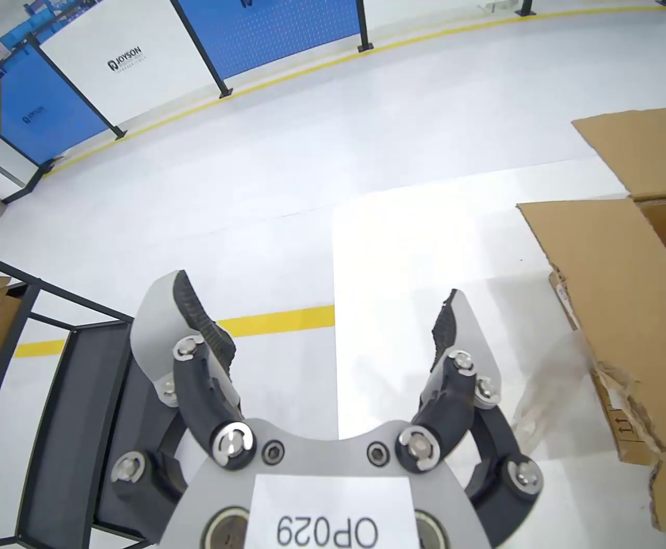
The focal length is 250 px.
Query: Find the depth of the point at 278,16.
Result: 6 feet.
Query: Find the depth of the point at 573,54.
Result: 5 feet.
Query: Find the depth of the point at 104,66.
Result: 7 feet.
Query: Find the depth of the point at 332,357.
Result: 3 feet.
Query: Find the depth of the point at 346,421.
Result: 1 foot.
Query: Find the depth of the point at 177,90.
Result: 8 feet.
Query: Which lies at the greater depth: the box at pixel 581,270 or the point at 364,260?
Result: The point at 364,260.
